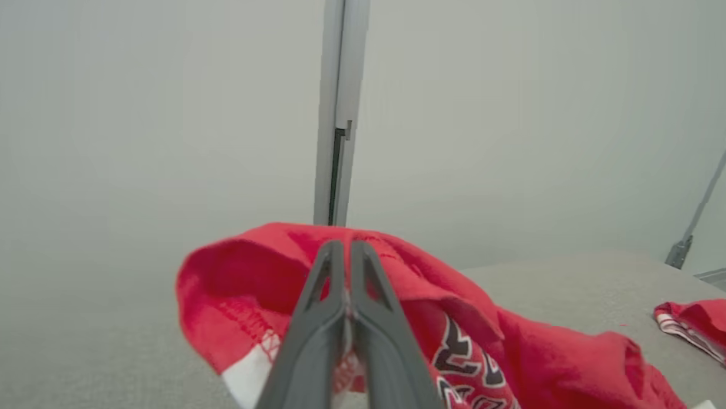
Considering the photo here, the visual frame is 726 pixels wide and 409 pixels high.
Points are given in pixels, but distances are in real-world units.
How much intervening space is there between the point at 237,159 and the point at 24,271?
393 millimetres

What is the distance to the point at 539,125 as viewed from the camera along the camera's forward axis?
2.568ft

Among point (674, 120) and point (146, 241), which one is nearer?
point (146, 241)

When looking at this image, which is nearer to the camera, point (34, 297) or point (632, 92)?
point (34, 297)

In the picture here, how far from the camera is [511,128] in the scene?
76.4 centimetres

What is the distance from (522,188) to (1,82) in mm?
919

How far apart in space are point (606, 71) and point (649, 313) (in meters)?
0.556

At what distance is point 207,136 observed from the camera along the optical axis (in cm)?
60.3

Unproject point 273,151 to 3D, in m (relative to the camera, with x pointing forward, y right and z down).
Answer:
(0.646, -0.151, -0.092)

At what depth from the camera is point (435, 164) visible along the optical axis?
0.744 meters

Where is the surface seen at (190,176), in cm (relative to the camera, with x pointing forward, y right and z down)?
(61.7, -28.3, -4.7)

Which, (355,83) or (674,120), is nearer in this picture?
(355,83)

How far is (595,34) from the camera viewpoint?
74.0 centimetres

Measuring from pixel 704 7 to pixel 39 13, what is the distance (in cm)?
120.3

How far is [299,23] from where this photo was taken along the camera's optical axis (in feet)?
1.921

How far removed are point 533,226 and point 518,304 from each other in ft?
1.707

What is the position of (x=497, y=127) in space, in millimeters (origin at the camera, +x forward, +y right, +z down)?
(752, 266, -152)

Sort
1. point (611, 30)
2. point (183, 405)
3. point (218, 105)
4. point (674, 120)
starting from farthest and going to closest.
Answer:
1. point (674, 120)
2. point (611, 30)
3. point (218, 105)
4. point (183, 405)

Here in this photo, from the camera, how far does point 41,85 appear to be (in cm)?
50.6

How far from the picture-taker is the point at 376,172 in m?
0.712

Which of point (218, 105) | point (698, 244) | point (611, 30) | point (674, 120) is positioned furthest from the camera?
point (698, 244)

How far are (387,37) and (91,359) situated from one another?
0.580 meters

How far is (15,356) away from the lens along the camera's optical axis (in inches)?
11.64
